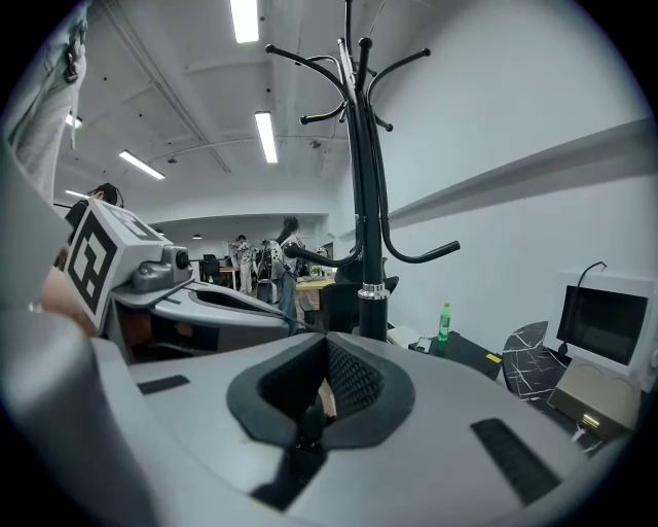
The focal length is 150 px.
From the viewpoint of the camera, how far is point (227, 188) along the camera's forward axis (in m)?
3.453

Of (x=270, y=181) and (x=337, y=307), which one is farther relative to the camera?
(x=270, y=181)

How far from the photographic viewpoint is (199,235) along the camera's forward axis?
155.86 inches

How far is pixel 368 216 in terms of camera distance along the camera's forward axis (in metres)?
0.243

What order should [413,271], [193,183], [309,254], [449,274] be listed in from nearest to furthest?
[309,254], [449,274], [413,271], [193,183]

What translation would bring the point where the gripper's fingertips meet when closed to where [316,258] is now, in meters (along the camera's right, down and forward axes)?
(-0.010, -0.052, 0.108)

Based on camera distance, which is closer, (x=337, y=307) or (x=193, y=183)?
(x=337, y=307)

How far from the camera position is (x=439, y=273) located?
1.112 metres

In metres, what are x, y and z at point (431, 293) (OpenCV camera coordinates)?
(0.893, 0.308, 1.186)

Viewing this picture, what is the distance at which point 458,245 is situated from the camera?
0.187m

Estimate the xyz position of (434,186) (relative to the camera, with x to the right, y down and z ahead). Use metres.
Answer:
(0.817, -0.552, 0.998)

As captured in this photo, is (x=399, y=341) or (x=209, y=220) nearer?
(x=399, y=341)

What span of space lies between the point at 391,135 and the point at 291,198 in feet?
9.646

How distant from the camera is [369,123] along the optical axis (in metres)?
0.236

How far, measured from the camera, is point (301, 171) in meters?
3.682

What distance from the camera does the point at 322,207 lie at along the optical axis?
157.47 inches

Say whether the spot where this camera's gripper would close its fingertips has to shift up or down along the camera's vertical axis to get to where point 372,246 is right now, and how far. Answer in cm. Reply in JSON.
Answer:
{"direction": "up", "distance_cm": 7.2}

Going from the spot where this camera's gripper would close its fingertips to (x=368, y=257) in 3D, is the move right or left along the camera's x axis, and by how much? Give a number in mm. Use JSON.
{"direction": "right", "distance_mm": 72}

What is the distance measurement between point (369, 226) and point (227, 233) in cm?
504.6

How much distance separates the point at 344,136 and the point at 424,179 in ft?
6.601

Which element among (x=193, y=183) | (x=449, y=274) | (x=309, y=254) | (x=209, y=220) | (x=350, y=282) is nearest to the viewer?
(x=309, y=254)

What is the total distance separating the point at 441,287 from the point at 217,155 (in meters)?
4.526

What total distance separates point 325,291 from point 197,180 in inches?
189.40

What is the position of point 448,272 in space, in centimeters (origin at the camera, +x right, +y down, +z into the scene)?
(92.8, 10.7, 101.8)

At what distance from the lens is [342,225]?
3.449 m

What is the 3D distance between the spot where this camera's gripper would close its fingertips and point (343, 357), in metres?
0.032

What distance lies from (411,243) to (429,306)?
63.7 centimetres
